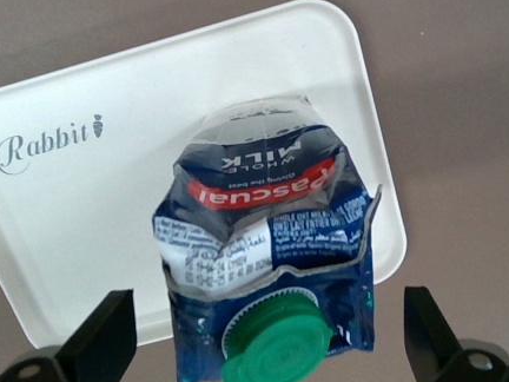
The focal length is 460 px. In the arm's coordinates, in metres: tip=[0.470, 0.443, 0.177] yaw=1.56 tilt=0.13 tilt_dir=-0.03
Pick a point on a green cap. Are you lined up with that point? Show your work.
Green cap: at (279, 338)
Where the gripper would land: (269, 295)
Gap right in the image ≈ 0.005 m
Gap up in the image ≈ 0.010 m, ignoring height (the point only appears below the landing spot because of the viewpoint)
Image right, in the arm's axes = (cos(yaw), sin(yaw)) = (cos(1.56), sin(1.56)) = (0.011, 1.000)
Image up, in the arm's axes = (-sin(yaw), cos(yaw)) = (-1.000, 0.011)
Move = gap right × image right + gap up × image up = 0.005 × (0.011, 1.000) + 0.010 × (-1.000, 0.011) = (-0.010, 0.005) m
Goal = tip + move = (0.470, 0.443) + (-0.010, 0.005) = (0.460, 0.448) m
Length of the move = √((-0.010)² + 0.005²) = 0.011 m
Lined up (within 0.02 m)? 0.011 < 0.02, so yes
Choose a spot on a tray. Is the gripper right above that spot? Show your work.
Tray: at (57, 159)
Where the gripper would land: (269, 295)
Gap right in the image ≈ -0.160 m
Gap up in the image ≈ 0.000 m
Image right, in the arm's axes = (cos(yaw), sin(yaw)) = (cos(1.56), sin(1.56)) = (0.011, 1.000)
Image up, in the arm's axes = (-sin(yaw), cos(yaw)) = (-1.000, 0.011)
Move = gap right × image right + gap up × image up = -0.160 × (0.011, 1.000) + 0.000 × (-1.000, 0.011) = (-0.002, -0.160) m
Goal = tip + move = (0.470, 0.443) + (-0.002, -0.160) = (0.468, 0.283) m
Length of the move = √((-0.002)² + (-0.160)²) = 0.160 m
Lined up (within 0.02 m)? 0.160 ≥ 0.02, so no
